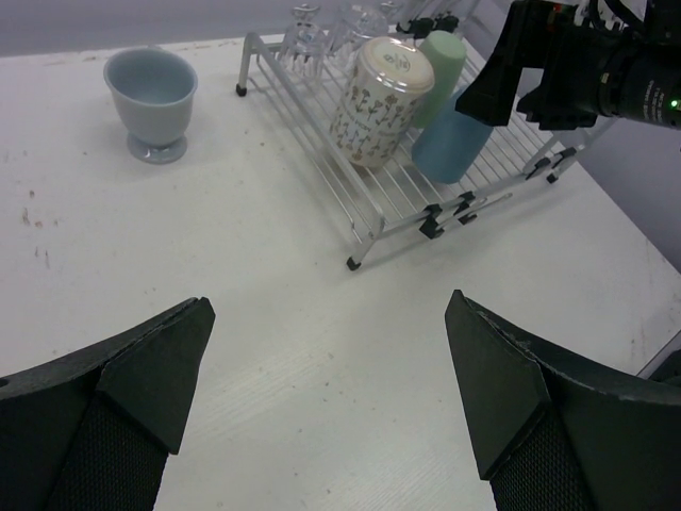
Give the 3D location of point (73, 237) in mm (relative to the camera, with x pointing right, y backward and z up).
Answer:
(-268, -403, 20)

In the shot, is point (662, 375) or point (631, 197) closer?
point (662, 375)

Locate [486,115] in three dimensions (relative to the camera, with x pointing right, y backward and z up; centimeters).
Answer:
(13.1, -38.8, 13.4)

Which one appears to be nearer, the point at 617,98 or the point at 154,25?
the point at 617,98

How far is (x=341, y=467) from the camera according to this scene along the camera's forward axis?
0.376 metres

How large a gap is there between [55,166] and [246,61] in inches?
10.10

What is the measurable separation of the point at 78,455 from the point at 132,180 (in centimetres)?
43.7

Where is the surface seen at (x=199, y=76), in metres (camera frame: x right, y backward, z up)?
(-0.202, -0.564, 0.250)

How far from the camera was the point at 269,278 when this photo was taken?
0.447 meters

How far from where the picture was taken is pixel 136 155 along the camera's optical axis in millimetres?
468

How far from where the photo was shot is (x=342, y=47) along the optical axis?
512mm

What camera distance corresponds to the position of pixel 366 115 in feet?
1.463

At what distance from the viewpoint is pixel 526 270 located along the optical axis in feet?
1.876

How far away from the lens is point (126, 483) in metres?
0.094

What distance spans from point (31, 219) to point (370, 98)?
0.358 m

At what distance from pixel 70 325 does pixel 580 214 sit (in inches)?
27.98

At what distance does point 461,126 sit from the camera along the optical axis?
1.554ft

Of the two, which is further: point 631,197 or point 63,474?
point 631,197

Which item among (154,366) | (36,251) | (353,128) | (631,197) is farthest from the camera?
(631,197)

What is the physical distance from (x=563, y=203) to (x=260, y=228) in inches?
19.59

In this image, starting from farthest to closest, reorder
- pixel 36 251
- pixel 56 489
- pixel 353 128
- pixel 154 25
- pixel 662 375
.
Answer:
1. pixel 154 25
2. pixel 662 375
3. pixel 353 128
4. pixel 36 251
5. pixel 56 489

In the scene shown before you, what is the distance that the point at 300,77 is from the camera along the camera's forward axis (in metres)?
0.512

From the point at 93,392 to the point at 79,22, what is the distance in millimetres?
634
